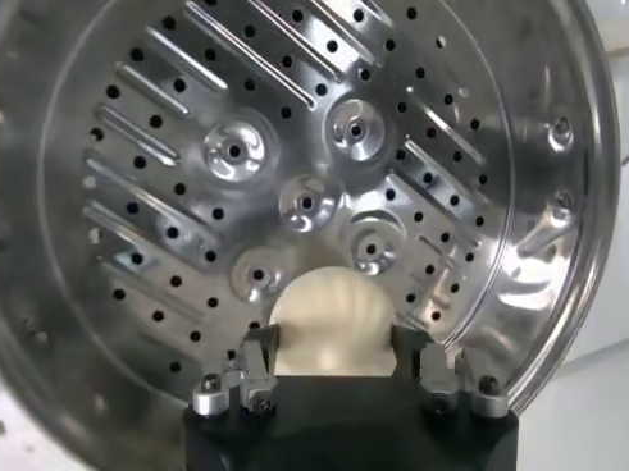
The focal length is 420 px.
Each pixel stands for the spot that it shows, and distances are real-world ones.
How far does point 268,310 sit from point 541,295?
0.518 feet

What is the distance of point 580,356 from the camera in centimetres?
51.9

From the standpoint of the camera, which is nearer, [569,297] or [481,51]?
[569,297]

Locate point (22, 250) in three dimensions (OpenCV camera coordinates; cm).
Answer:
(-12.8, 0.6, 18.2)

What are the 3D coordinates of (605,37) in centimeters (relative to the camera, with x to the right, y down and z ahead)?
(25.5, -17.3, 36.4)

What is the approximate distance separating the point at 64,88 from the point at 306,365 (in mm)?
181

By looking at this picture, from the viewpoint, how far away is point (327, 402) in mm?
148

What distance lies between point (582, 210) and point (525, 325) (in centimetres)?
7.0

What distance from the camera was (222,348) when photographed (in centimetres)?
25.1

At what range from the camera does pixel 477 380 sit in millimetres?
154

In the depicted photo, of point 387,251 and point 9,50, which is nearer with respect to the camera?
point 9,50

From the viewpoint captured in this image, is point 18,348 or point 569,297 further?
point 569,297

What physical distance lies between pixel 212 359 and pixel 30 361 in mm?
101

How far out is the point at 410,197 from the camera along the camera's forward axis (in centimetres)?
26.1

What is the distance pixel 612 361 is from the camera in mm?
499

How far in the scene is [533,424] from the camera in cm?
43.5

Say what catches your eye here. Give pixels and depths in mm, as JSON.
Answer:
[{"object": "shiny perforated steamer", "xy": [95, 193], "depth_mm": 216}]

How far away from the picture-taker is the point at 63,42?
18.1 cm
